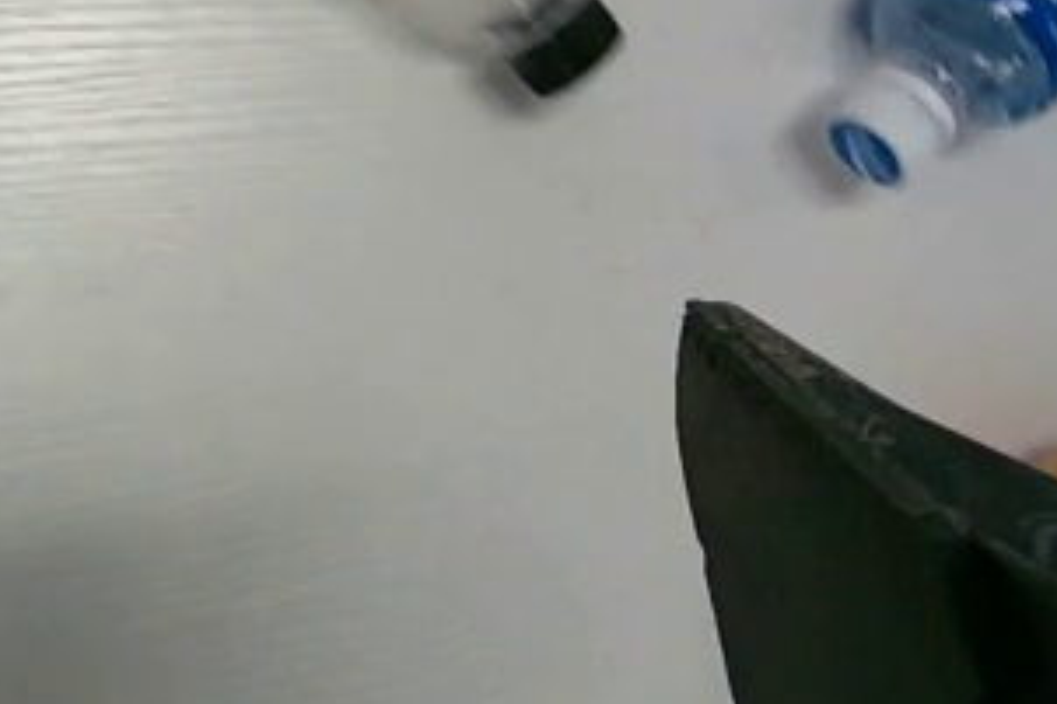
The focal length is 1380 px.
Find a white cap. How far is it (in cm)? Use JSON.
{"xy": [897, 124], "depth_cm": 38.3}
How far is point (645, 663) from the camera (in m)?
0.395
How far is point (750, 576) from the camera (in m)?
0.120
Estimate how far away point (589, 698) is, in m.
0.390
